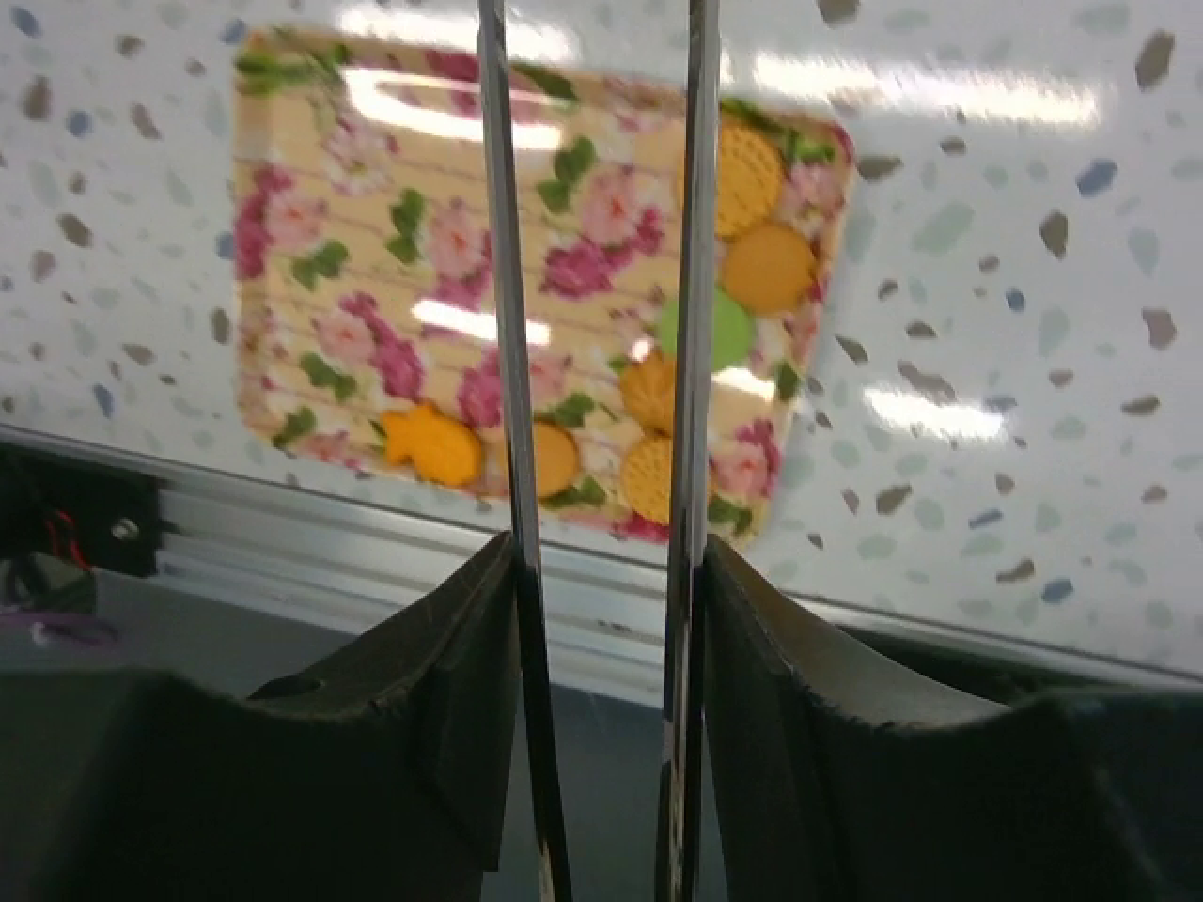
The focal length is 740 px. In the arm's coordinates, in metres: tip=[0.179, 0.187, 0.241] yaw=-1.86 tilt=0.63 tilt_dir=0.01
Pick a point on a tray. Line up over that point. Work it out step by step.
Tray: at (361, 207)
Where the gripper would land: (710, 373)
Gap right in the picture: about -0.179 m
Gap up in the picture: about 0.078 m
Picture right, in the arm's axes = (cos(yaw), sin(yaw)) = (cos(-1.86), sin(-1.86)) = (-0.285, -0.958)
Picture up, in the arm's axes = (-sin(yaw), cos(yaw)) = (0.958, -0.285)
Move = gap right * picture right + gap up * picture up = -0.179 * (-0.285, -0.958) + 0.078 * (0.958, -0.285) = (0.126, 0.149) m
New position = tip + move = (0.179, 0.187) + (0.126, 0.149) = (0.305, 0.336) m
Distance to move = sqrt(0.126^2 + 0.149^2) = 0.195 m
Lined up already (within 0.02 m)? 0.195 >= 0.02, so no
